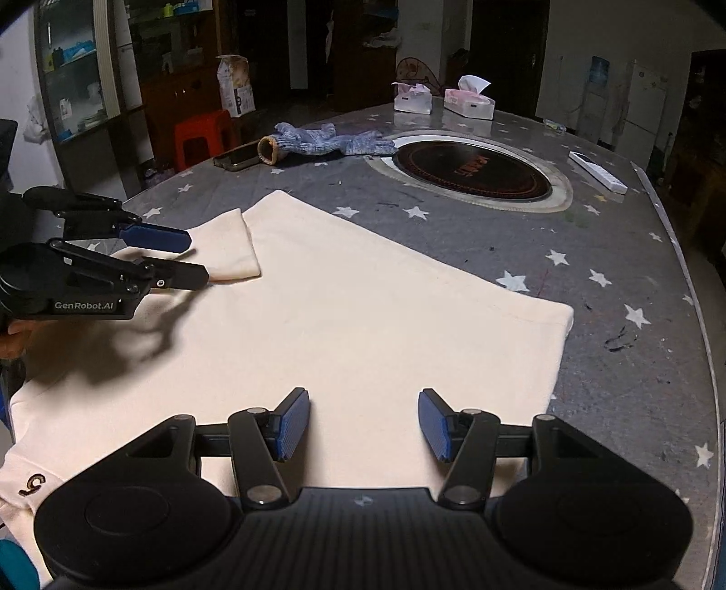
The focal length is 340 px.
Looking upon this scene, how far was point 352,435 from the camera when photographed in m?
0.154

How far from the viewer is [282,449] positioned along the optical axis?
3.65 inches

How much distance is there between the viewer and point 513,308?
20.9 cm

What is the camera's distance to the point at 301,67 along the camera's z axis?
12.163 ft

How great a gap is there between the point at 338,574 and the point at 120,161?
84.00 inches

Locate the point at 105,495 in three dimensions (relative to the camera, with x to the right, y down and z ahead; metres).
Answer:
(-0.048, 0.034, 0.042)

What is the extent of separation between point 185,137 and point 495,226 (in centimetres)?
197.5

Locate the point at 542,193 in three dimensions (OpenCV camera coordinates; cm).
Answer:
(24.0, -16.1, 38.3)

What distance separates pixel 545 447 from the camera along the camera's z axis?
0.218 feet

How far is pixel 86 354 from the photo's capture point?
0.586ft

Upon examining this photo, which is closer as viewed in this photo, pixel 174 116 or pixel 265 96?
pixel 174 116

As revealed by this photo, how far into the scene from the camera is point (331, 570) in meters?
0.037

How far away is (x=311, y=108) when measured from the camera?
349.4 centimetres

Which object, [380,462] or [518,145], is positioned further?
[518,145]

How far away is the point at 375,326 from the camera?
0.669 ft

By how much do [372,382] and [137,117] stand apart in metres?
2.059

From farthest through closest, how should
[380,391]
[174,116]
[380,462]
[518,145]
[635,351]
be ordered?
[174,116]
[518,145]
[635,351]
[380,391]
[380,462]

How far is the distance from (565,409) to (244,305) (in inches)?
8.39

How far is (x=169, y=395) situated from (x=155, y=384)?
1.4cm

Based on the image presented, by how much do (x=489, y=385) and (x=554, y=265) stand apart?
0.532 ft

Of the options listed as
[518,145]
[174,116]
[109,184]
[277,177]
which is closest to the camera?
[277,177]

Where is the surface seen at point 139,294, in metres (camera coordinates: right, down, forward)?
(-0.124, -0.011, 0.158)

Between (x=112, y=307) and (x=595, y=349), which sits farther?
(x=595, y=349)
